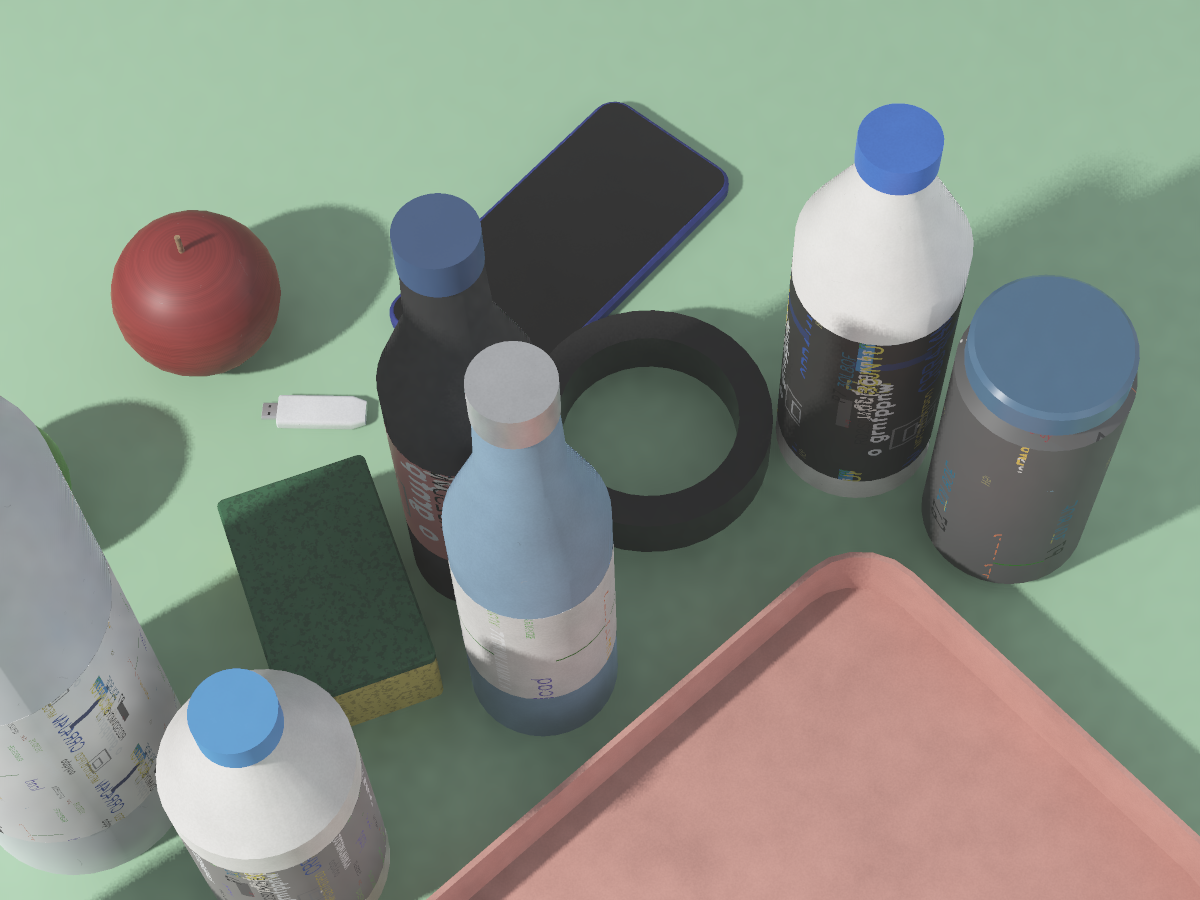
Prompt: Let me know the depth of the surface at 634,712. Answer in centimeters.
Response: 87.9 centimetres.

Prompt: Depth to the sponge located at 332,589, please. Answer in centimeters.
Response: 86.3 centimetres.

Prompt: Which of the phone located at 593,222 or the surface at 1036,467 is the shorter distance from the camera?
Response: The surface at 1036,467.

